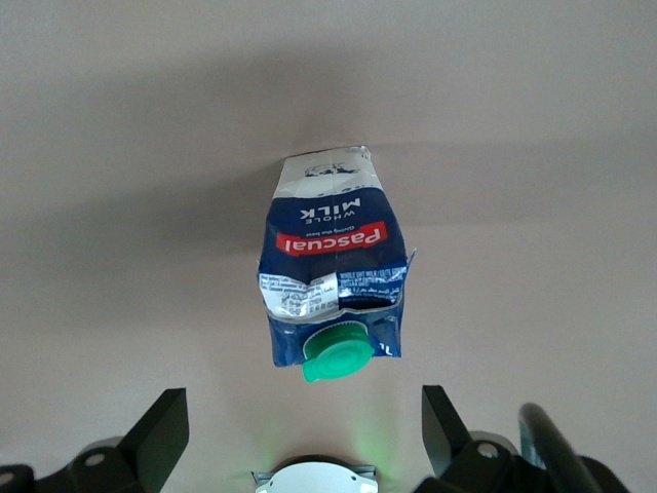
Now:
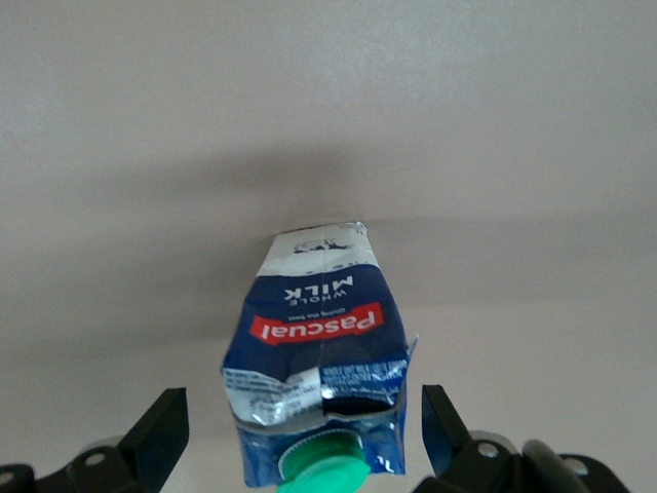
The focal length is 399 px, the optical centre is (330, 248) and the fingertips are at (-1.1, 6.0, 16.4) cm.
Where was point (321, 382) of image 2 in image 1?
[338, 284]
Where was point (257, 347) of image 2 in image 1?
[283, 257]
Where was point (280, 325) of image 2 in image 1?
[299, 240]
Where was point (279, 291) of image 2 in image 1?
[295, 211]
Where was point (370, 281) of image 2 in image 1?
[375, 203]
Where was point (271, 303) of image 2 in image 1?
[289, 222]
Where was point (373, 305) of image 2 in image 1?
[378, 223]
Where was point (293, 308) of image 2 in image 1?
[308, 226]
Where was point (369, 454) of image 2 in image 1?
[373, 341]
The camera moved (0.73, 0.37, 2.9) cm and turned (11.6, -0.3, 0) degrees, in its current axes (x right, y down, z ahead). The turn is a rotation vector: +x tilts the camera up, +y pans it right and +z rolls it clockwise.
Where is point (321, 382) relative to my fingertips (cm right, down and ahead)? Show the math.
Match in image 1: (338, 284)
Lens distortion: small
Corrected for the turn = (338, 284) rotated by (-11.6, 0.3, 0) degrees = (340, 368)
Disparity in x = 340 − 321 = 19 px
Pixels from centre = 340 − 330 = 10 px
Depth = (focal length × move right − pixels from centre × move ahead) / disparity = (399 × 0.73 − 10 × 2.9) / 19 = (291.27 − 29) / 19 = 262.27 / 19 = 13.8 cm
Right of the camera = (x − centre x) × depth / focal length = (321 − 330) × 13.8 / 399 = -0.3 cm
Down from the camera = (y − centre y) × depth / focal length = (382 − 248) × 13.8 / 399 = 4.6 cm
Offset = (right, down, depth) − fingertips = (-0.3, 4.6, 13.8) − (-1.1, 6.0, 16.4) = (0.8, -1.4, -2.6) cm
Would closing now pinch that exact spot? maybe
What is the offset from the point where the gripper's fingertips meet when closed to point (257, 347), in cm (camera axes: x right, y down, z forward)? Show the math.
Match in image 1: (283, 257)
Lens distortion: small
Corrected for the turn = (283, 257) rotated by (-11.6, 0.3, 0) degrees = (284, 339)
Disparity in x = 284 − 257 = 27 px
Pixels from centre = 284 − 330 = -46 px
Depth = (focal length × move right − pixels from centre × move ahead) / disparity = (399 × 0.73 − (-46) × 2.9) / 27 = (291.27 − (-133.4)) / 27 = 424.67 / 27 = 15.7 cm
Right of the camera = (x − centre x) × depth / focal length = (257 − 330) × 15.7 / 399 = -2.9 cm
Down from the camera = (y − centre y) × depth / focal length = (347 − 248) × 15.7 / 399 = 3.9 cm
Offset = (right, down, depth) − fingertips = (-2.9, 3.9, 15.7) − (-1.1, 6.0, 16.4) = (-1.8, -2.1, -0.7) cm
Would closing now pinch that exact spot? no
